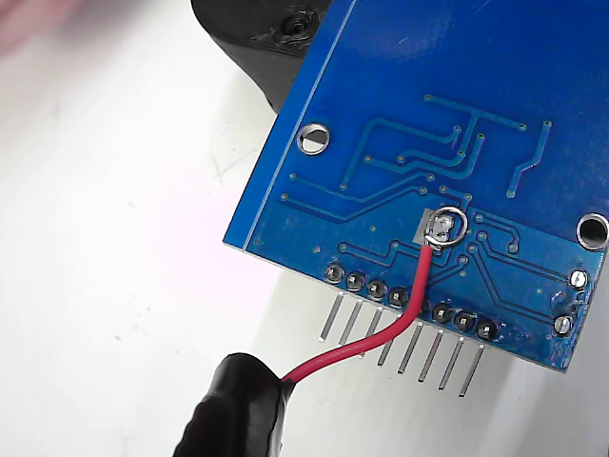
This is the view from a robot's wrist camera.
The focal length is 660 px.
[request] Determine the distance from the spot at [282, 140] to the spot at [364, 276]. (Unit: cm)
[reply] I get 4.2 cm.
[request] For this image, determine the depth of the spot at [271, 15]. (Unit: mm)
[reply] Roughly 186 mm.
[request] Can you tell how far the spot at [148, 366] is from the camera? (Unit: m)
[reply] Roughly 0.250 m.
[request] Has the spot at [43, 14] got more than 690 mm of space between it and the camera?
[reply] no
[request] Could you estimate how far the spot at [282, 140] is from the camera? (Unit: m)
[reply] 0.168 m or so.
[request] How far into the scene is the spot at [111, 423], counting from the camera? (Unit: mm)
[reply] It's roughly 249 mm from the lens.
